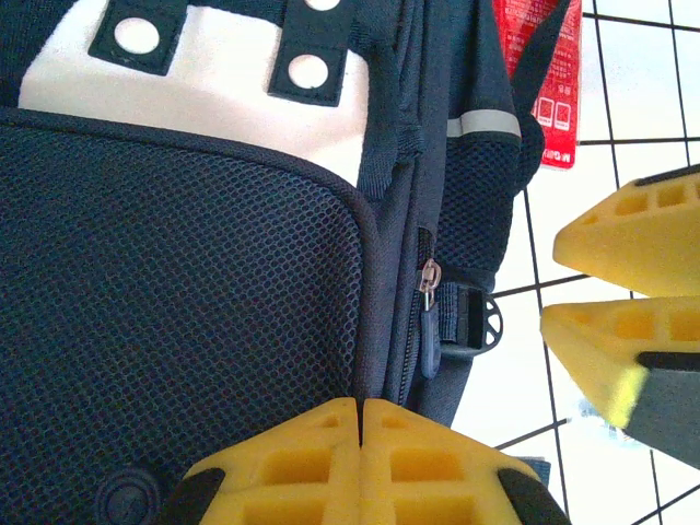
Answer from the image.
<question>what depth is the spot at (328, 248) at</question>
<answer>Approx. 0.111m</answer>
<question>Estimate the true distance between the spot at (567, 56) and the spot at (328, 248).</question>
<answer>Approx. 0.299m</answer>
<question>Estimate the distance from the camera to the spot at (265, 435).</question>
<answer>Approx. 0.074m</answer>
